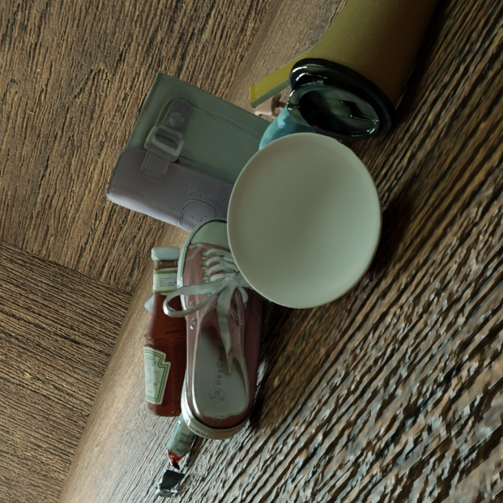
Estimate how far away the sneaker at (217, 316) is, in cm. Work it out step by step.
Edges: (199, 226), (234, 433)
Physical size across the view ≈ 19.2 cm
Size in the image = √((234 − 199)² + (433 − 226)²) = 210 px
Focal length ≈ 740 px
Depth = focal length × physical size / size in the image = 740 × 19.2 / 210 = 67.7 cm
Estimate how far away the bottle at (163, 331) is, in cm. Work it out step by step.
Edges: (164, 247), (163, 416)
Physical size across the view ≈ 20.8 cm
Size in the image = √((164 − 163)² + (416 − 247)²) = 169 px
Depth = focal length × physical size / size in the image = 740 × 20.8 / 169 = 91.1 cm
